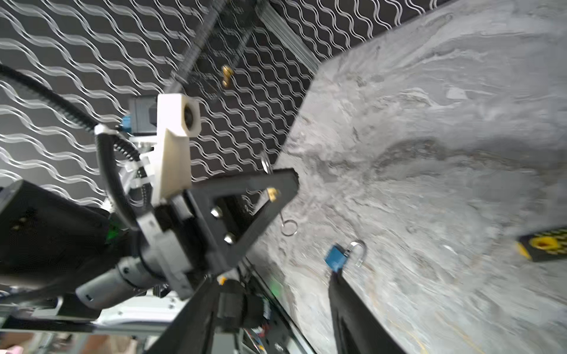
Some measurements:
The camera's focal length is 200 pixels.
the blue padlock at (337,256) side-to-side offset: Right by 0.124 meters
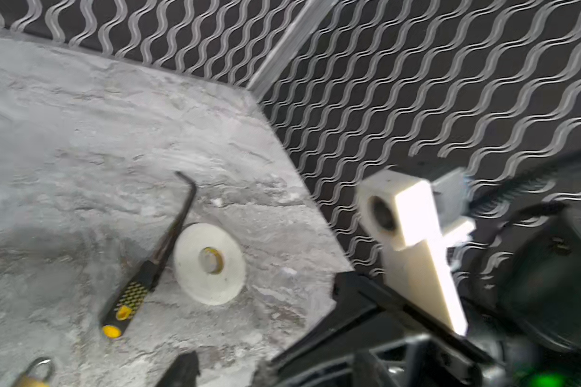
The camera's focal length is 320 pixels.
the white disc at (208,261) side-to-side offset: Left by 0.101 meters
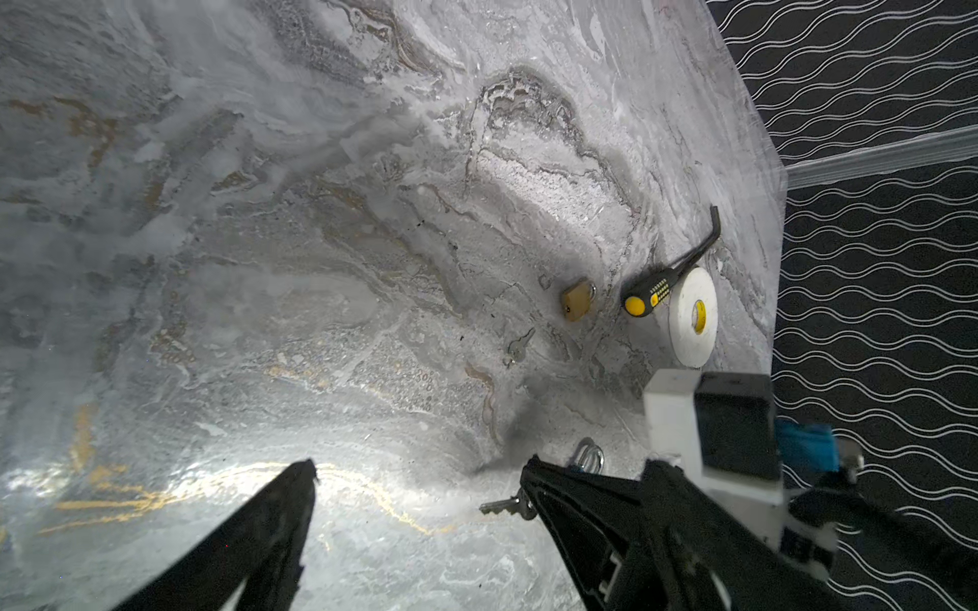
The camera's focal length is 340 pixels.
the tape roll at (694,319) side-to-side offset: Right by 0.283 meters
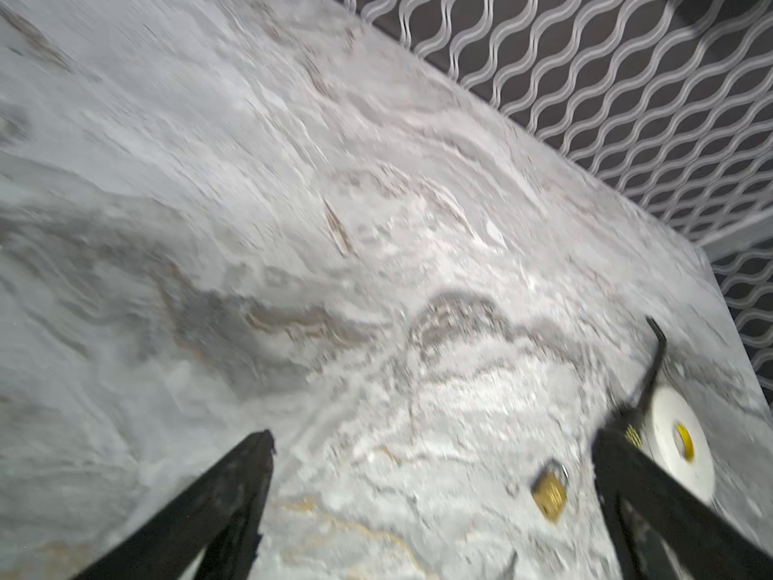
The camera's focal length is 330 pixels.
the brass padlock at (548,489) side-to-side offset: Right by 0.095 meters
